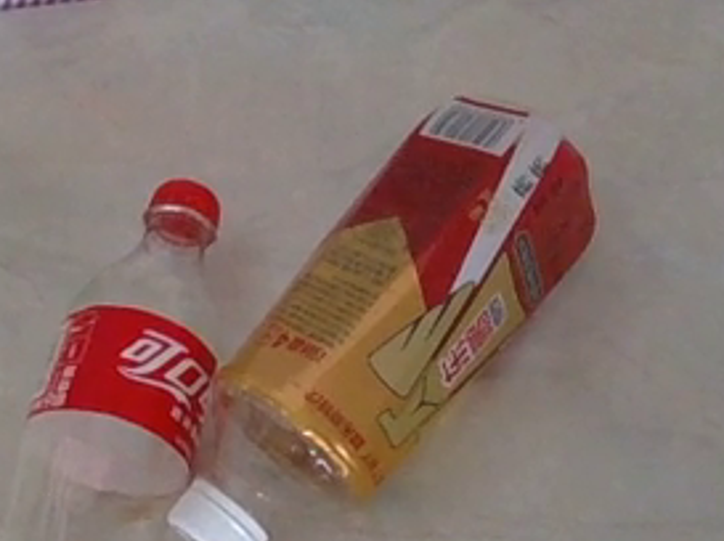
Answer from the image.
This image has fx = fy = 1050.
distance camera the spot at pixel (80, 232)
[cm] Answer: 50.3 cm
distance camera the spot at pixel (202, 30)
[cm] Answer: 58.3 cm
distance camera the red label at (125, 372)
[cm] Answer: 35.4 cm
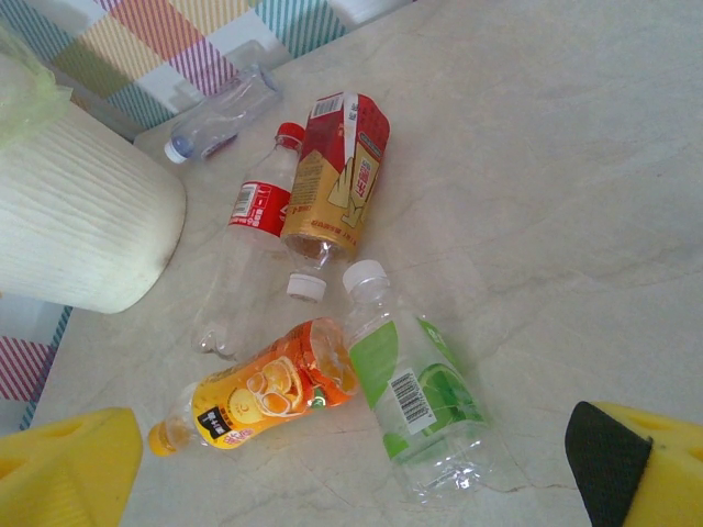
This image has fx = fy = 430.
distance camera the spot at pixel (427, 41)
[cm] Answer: 43.6 cm
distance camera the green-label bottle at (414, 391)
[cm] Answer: 24.6 cm
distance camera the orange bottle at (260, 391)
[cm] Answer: 30.9 cm
